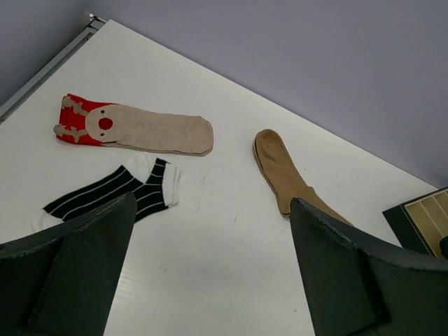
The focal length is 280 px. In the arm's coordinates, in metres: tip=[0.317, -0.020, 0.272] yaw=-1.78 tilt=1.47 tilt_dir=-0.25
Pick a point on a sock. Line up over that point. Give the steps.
Sock: pixel (87, 122)
Going straight down, the gripper lands at: (141, 285)
Gap right in the image: about -0.122 m
Gap up in the image: about 0.220 m
Image right, in the arm's axes = (cos(yaw), sin(yaw)) = (cos(-1.78), sin(-1.78)) = (-0.208, -0.978)
Image up, in the arm's axes = (-sin(yaw), cos(yaw)) = (0.978, -0.208)
Move = gap right * image right + gap up * image up = -0.122 * (-0.208, -0.978) + 0.220 * (0.978, -0.208) = (0.241, 0.074) m
New position = tip + move = (0.317, -0.020) + (0.241, 0.074) = (0.558, 0.054) m
Length of the move = sqrt(0.241^2 + 0.074^2) = 0.252 m
Lined up to begin with (within 0.02 m)? 0.252 >= 0.02, so no
